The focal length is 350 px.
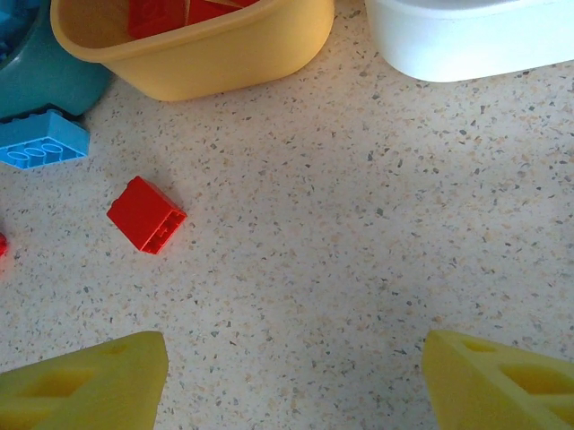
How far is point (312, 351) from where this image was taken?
6.88 inches

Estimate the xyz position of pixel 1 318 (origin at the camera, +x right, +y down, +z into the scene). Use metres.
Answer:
(-0.198, 0.069, 0.240)

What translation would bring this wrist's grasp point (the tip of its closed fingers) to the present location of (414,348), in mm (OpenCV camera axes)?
(57, 25, 69)

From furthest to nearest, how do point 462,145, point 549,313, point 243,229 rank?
1. point 243,229
2. point 462,145
3. point 549,313

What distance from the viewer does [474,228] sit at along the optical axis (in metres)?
0.17

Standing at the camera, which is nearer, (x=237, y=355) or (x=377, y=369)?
(x=377, y=369)

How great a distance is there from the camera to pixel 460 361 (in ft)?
0.24

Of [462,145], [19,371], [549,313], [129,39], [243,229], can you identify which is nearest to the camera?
[19,371]

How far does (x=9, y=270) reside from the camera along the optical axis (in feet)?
0.82

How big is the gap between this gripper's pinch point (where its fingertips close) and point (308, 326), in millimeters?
88

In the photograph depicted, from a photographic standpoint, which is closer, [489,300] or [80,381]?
[80,381]

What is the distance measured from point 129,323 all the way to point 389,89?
205 mm

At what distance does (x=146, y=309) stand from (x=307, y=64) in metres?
0.18

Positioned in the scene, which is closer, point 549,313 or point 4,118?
point 549,313

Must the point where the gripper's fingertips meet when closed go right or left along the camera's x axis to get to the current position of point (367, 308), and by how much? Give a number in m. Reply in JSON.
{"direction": "right", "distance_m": 0.037}

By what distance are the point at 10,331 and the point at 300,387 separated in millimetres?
204

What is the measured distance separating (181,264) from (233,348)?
5.9cm

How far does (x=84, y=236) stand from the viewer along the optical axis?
0.24 meters

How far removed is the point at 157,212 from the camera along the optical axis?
204 mm

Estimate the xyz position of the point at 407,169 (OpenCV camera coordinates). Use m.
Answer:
(0.062, -0.026, 0.183)

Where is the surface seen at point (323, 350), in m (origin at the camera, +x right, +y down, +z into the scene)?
(0.017, 0.065, 0.173)

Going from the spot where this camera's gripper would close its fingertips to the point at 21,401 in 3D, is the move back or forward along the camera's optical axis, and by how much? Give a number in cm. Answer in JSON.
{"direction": "back", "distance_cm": 3.4}

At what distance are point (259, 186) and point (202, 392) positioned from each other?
117 millimetres

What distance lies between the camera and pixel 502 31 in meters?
0.14

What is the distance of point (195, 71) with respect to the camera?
7.68 inches

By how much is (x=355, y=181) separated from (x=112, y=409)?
0.15 meters

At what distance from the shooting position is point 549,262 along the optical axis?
0.15 metres
